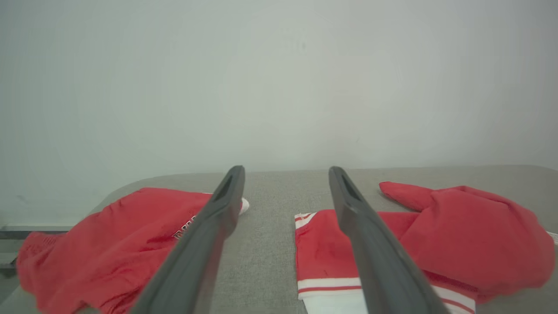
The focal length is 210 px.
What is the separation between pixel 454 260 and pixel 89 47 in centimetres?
73.9

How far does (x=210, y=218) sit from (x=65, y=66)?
2.195 feet

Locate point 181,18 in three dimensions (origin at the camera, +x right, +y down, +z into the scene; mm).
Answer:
(-214, -294, 463)

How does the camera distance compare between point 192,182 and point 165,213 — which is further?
point 192,182

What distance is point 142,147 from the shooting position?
57.4 cm

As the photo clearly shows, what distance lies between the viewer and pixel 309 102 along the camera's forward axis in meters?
0.557

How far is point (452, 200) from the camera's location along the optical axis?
0.212 m

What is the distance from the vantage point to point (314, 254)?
24.1cm

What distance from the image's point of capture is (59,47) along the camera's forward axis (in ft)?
1.529

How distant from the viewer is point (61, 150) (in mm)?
563

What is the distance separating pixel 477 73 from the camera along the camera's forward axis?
562 mm

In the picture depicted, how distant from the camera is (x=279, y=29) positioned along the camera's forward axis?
48.5cm

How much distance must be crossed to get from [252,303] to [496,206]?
268 mm

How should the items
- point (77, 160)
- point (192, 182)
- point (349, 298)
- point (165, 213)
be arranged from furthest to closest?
point (77, 160) > point (192, 182) > point (165, 213) > point (349, 298)

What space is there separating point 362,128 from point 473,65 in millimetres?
339

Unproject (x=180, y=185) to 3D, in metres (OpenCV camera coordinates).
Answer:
(-0.192, 0.067, 0.420)

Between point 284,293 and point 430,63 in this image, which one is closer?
point 284,293

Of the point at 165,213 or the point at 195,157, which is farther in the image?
the point at 195,157

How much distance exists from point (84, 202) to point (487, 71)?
1231 mm

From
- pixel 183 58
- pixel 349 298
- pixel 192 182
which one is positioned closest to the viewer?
pixel 349 298

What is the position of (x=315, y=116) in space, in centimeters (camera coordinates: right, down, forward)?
(10.2, -9.2, 57.4)

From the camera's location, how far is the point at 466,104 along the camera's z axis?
0.595m

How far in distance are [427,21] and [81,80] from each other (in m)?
0.852
